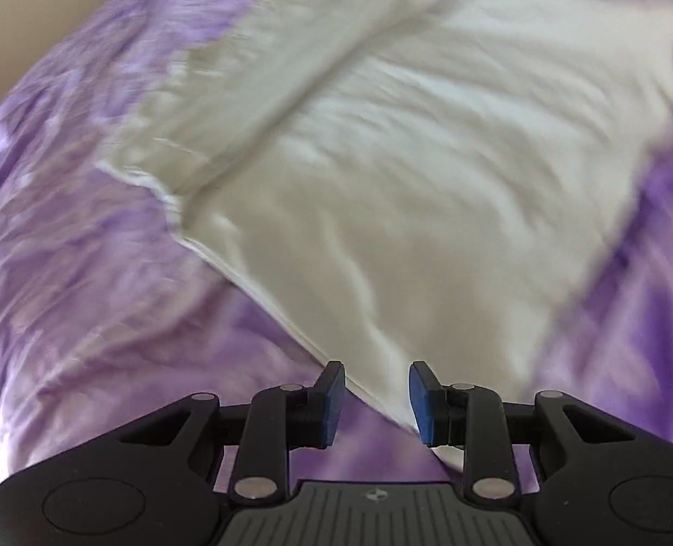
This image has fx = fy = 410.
proximity winner the white garment @ (401, 173) vs the purple bed cover @ (75, 292) - the white garment
less depth (the point at (405, 106) vs the point at (382, 39)) - the point at (405, 106)
distance from the purple bed cover @ (75, 292) to the white garment @ (401, 173) - 34 centimetres
